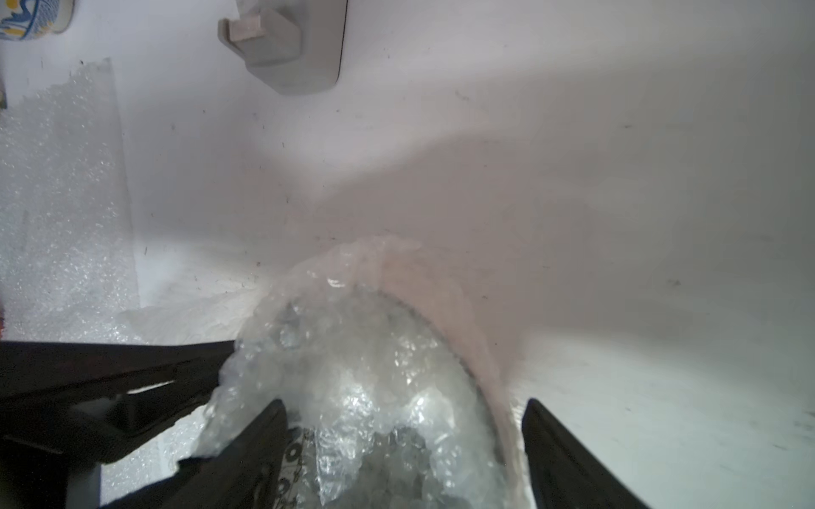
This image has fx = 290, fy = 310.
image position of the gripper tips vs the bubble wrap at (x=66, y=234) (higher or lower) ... lower
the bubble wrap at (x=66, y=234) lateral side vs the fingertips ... left
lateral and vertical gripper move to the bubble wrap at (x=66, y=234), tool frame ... 35.6 centimetres left, then 3.0 centimetres down
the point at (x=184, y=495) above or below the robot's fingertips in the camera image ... below
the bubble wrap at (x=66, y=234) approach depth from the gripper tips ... 20.9 centimetres
